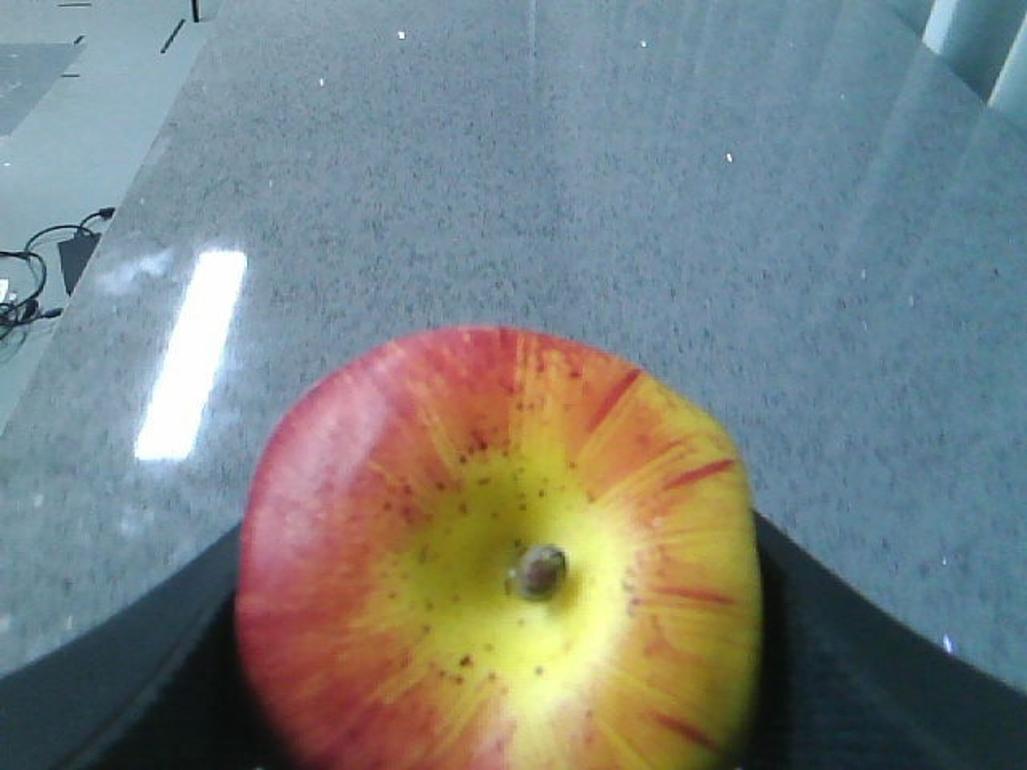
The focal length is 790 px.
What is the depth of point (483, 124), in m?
0.62
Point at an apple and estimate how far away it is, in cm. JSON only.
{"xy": [501, 570], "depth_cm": 9.1}
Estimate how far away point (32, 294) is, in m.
1.78
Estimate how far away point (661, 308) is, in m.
0.47
